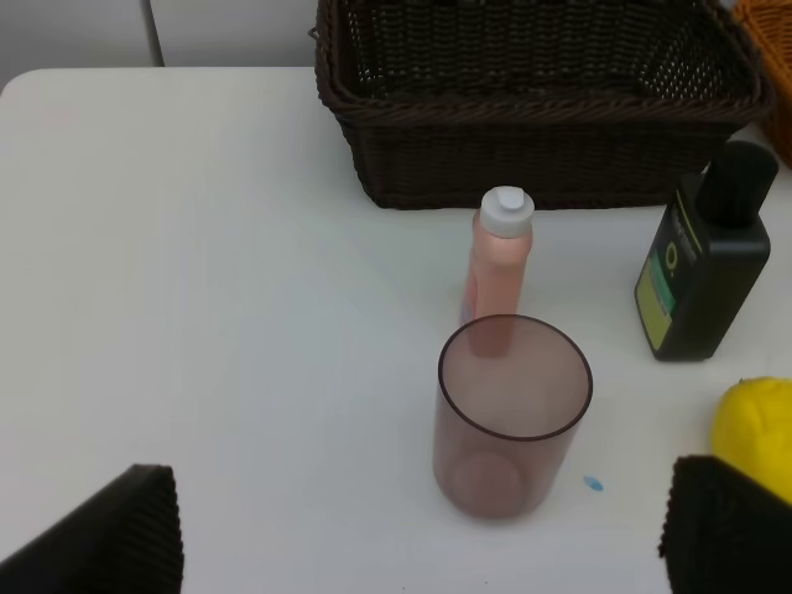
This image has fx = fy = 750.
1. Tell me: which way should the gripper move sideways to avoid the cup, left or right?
Left
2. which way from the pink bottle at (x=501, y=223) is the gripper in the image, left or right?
Left
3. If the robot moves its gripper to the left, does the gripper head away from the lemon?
Yes
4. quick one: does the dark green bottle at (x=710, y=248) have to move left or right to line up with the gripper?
Left
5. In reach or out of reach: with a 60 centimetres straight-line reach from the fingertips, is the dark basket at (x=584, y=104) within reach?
Yes
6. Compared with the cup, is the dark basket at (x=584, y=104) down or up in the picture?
Up
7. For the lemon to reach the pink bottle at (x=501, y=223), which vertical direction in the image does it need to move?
Up
